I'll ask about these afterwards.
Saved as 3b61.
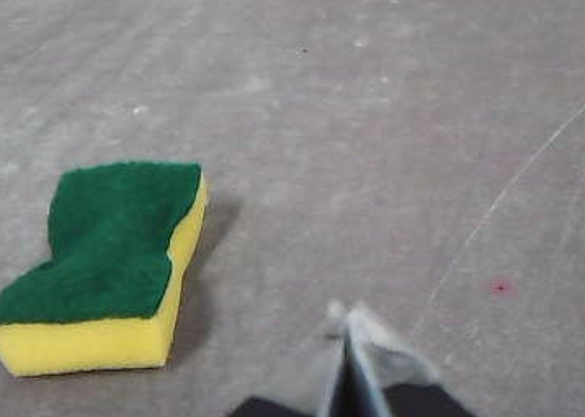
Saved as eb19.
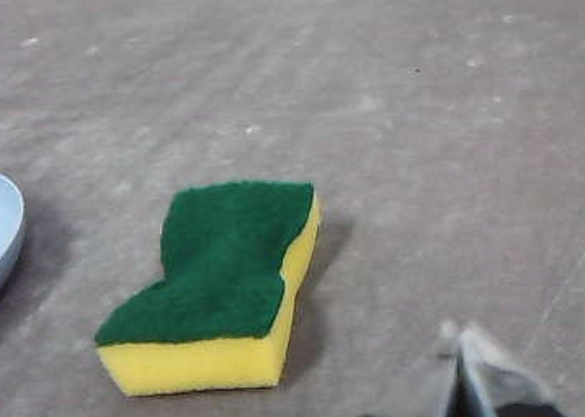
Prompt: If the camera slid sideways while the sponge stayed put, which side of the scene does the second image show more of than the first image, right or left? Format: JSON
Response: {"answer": "left"}

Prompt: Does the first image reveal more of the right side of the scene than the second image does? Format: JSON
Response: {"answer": "yes"}

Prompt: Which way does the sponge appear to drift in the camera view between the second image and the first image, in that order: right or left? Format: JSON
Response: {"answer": "left"}

